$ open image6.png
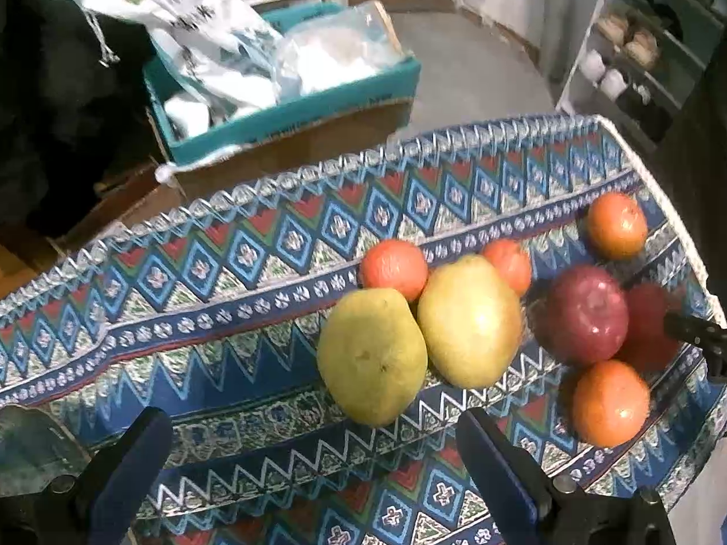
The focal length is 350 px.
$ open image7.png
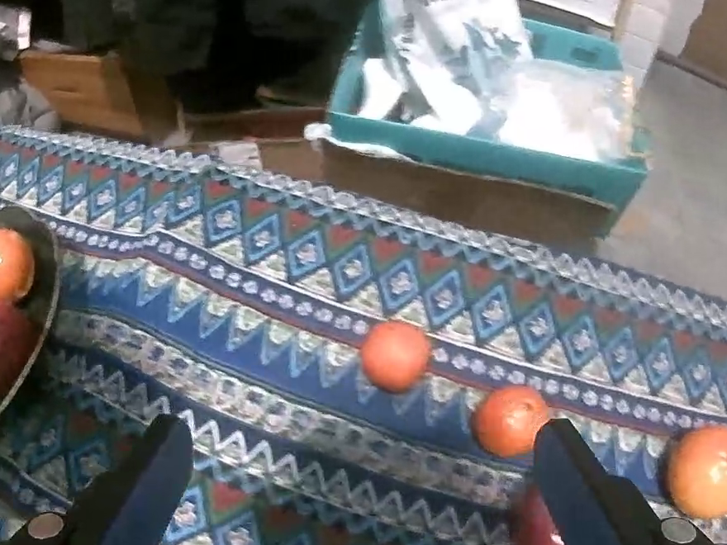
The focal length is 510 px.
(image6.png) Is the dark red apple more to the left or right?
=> Right.
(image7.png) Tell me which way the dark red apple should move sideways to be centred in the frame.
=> Right.
